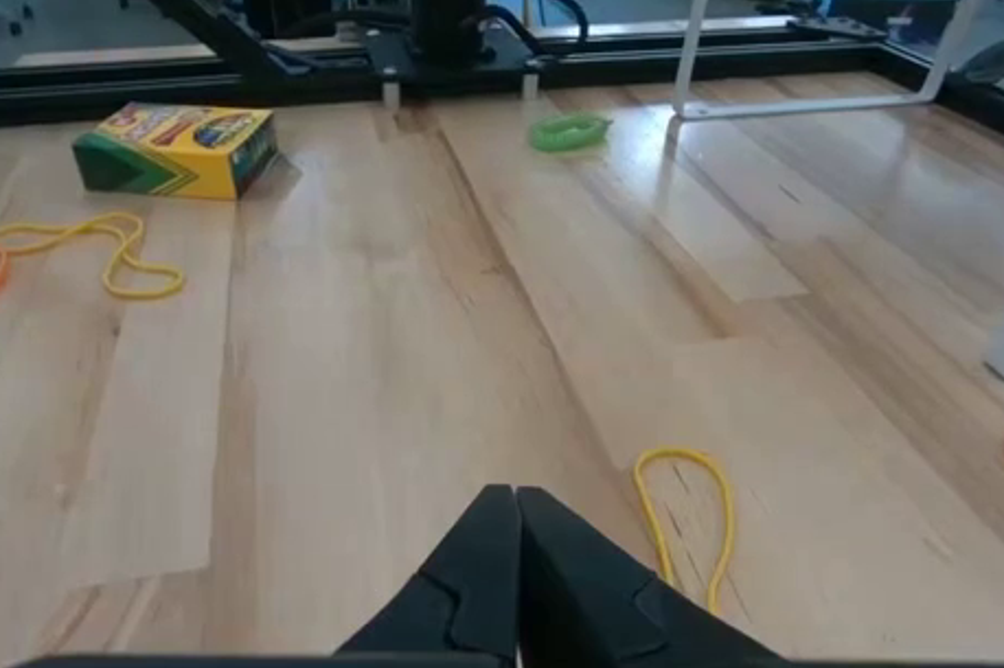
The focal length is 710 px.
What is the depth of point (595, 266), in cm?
35.6
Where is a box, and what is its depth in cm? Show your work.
Position in the image: (163, 150)
Opposite edges: (73, 145), (272, 156)
Span in the image = √((272 − 73)² + (156 − 145)²) = 199 px
Actual span ≈ 11.2 cm
Distance = focal length × actual span ÷ span in the image = 710 × 11.2 ÷ 199 = 40.0 cm
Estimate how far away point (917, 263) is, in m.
0.36
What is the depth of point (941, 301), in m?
0.34
